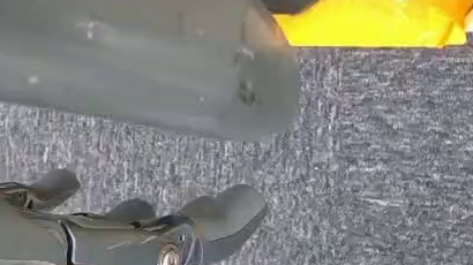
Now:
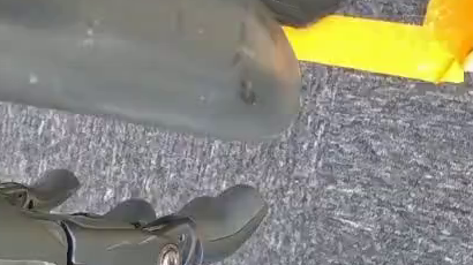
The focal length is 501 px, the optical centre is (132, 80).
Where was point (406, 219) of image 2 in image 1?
[434, 189]
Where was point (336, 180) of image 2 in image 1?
[356, 160]
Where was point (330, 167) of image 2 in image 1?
[348, 148]
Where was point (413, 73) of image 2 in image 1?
[416, 41]
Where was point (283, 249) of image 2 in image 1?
[313, 239]
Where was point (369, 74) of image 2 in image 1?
[373, 49]
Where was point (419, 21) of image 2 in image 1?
out of view
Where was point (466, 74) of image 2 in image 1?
[468, 34]
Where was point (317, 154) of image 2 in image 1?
[333, 138]
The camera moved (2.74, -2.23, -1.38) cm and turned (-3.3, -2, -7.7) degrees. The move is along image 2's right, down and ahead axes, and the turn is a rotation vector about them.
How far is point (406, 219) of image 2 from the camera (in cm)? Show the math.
In image 1: (434, 189)
Lens distortion: small
Without the rotation = (434, 189) rotated by (3.3, 2, 7.7) degrees = (438, 202)
Disparity in x = 438 - 406 = 32 px
Pixels from centre = 438 - 132 = 306 px
Depth = (focal length × move right - pixels from centre × move ahead) / disparity = (501 × 2.74 - 306 × (-1.38)) / 32 = (1372.74 - (-422.28)) / 32 = 1795.02 / 32 = 56.1 cm
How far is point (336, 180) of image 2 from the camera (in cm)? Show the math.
In image 1: (356, 160)
Lens distortion: small
Without the rotation = (356, 160) rotated by (3.3, 2, 7.7) degrees = (364, 162)
Disparity in x = 364 - 336 = 28 px
Pixels from centre = 364 - 132 = 232 px
Depth = (focal length × move right - pixels from centre × move ahead) / disparity = (501 × 2.74 - 232 × (-1.38)) / 28 = (1372.74 - (-320.16)) / 28 = 1692.9 / 28 = 60.5 cm
